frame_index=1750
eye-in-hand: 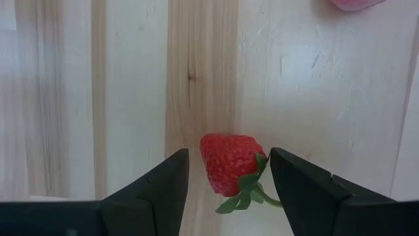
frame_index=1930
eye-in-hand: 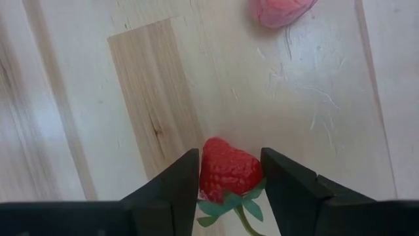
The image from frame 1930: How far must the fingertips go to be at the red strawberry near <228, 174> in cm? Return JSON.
{"estimate_cm": 1.6}
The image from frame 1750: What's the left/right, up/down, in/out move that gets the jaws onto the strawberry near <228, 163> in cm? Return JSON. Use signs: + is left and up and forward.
{"left_cm": 0.2, "up_cm": -0.1, "forward_cm": -0.7}
